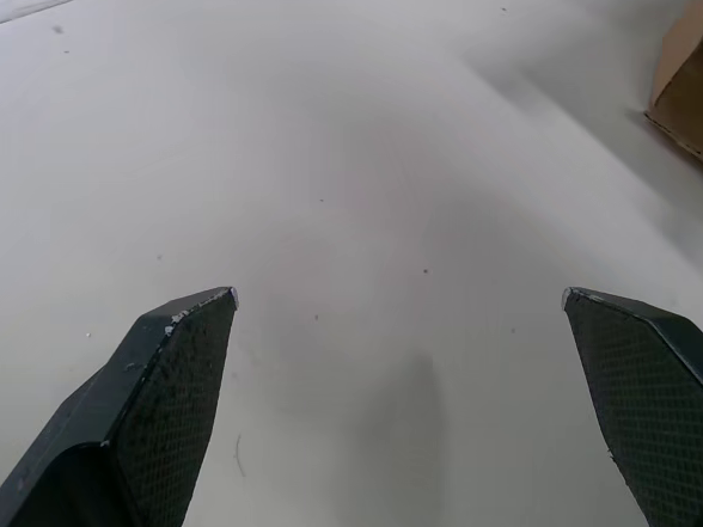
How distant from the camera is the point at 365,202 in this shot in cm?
14.4

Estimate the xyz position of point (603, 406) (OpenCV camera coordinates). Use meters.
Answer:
(0.046, 0.026, 0.084)

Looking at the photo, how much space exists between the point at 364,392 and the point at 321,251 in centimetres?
4.1

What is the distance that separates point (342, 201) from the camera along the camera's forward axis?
14.3 cm

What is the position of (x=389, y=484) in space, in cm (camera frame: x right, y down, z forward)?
(0.8, 5.0, 10.5)

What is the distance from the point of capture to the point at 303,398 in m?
0.112

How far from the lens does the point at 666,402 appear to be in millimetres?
66

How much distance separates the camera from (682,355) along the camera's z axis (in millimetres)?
65

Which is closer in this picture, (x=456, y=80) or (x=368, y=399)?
(x=368, y=399)

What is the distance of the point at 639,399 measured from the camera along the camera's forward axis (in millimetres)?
73

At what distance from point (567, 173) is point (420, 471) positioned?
0.106m

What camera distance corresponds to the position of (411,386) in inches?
4.61

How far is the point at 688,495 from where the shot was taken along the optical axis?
6.1 centimetres

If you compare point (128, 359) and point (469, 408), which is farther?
point (469, 408)

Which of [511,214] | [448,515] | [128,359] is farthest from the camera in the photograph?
[511,214]

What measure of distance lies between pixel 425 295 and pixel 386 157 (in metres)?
0.050

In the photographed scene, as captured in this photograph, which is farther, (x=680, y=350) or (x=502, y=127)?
(x=502, y=127)

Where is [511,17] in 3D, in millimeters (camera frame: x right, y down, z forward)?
(65, -100, 190)

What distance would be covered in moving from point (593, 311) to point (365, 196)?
75 millimetres

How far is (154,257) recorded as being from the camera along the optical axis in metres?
0.128

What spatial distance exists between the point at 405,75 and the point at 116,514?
15.8 cm

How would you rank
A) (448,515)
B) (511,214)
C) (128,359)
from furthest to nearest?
(511,214) > (448,515) > (128,359)
